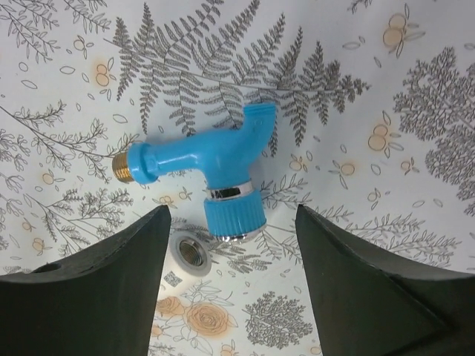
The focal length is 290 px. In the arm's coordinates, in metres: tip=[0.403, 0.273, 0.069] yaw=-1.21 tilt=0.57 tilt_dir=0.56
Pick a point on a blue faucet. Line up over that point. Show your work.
Blue faucet: pixel (215, 167)
Going straight down, the gripper lands at: (237, 195)
Offset right in the picture: about -0.013 m
Offset up in the picture: about 0.016 m
Picture right, in the arm's axes = (cos(yaw), sin(yaw)) = (cos(-1.21), sin(-1.21)) = (0.353, -0.936)
Picture up, in the arm's axes = (-sin(yaw), cos(yaw)) = (0.936, 0.353)
Move = offset right * picture right + offset up * picture up = -0.013 * (0.353, -0.936) + 0.016 * (0.936, 0.353) = (0.010, 0.018) m
Target = tip + move = (0.403, 0.273) + (0.010, 0.018) = (0.413, 0.291) m
Length of the move = sqrt(0.010^2 + 0.018^2) = 0.021 m
Lined up before the move (within 0.02 m)? 0.021 >= 0.02, so no
